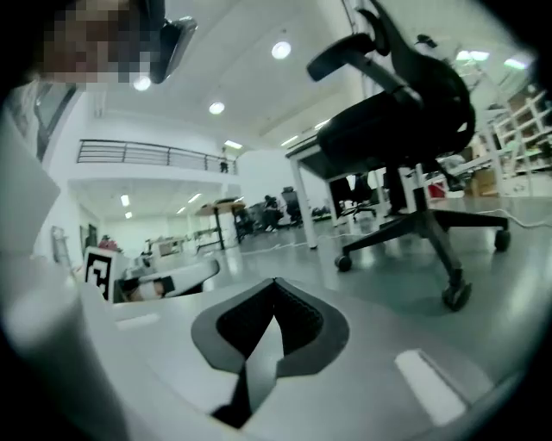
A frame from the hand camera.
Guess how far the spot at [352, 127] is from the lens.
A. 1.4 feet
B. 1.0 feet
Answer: B. 1.0 feet
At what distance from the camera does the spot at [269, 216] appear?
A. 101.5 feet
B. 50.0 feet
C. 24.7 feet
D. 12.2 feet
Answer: D. 12.2 feet
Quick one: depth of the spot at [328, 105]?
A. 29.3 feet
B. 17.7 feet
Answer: B. 17.7 feet
